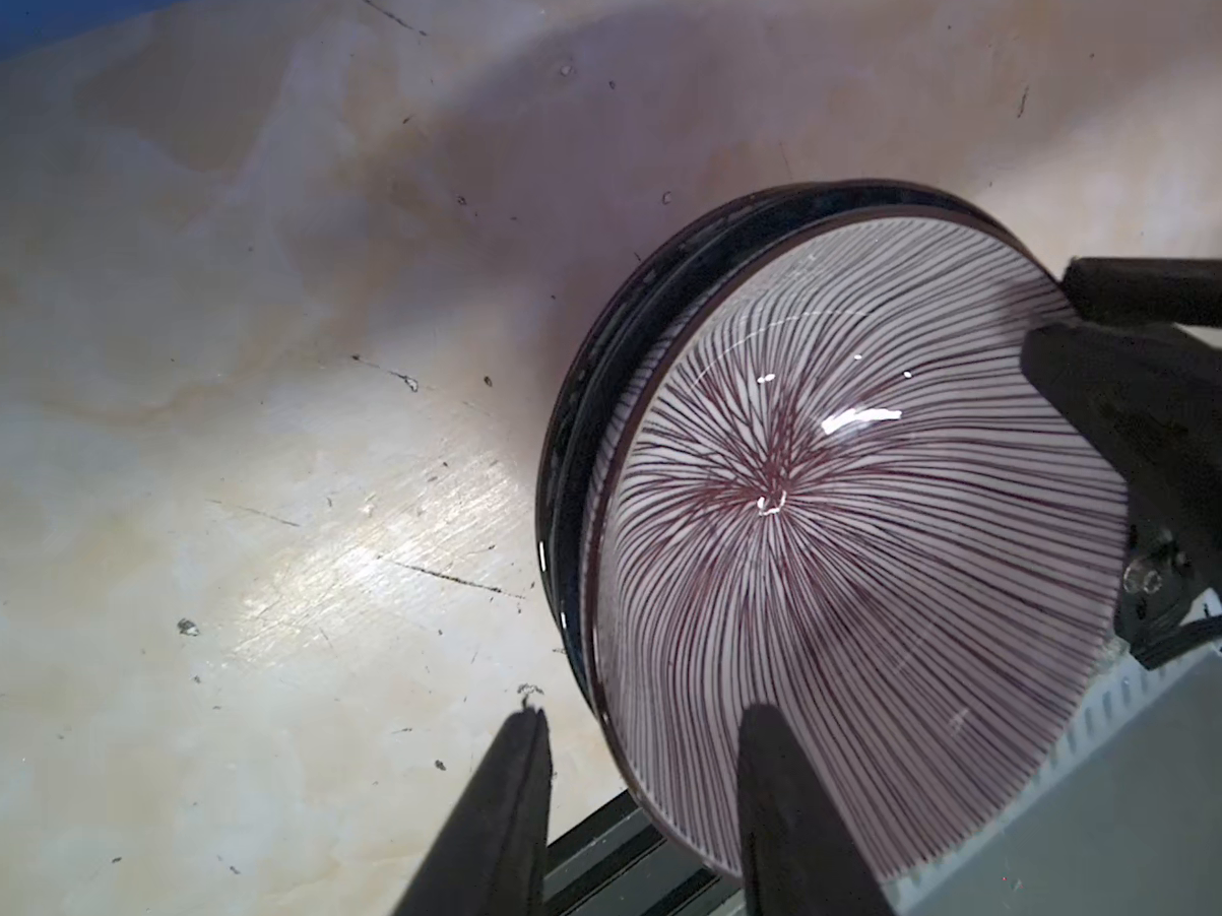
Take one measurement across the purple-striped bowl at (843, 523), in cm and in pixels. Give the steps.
Physical span ≈ 13.5 cm
Edges: (732, 201), (931, 858)
Span in the image = √((931 − 732)² + (858 − 201)²) = 686 px
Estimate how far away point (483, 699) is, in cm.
19.6
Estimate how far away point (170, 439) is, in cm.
15.4
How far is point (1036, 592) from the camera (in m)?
0.16
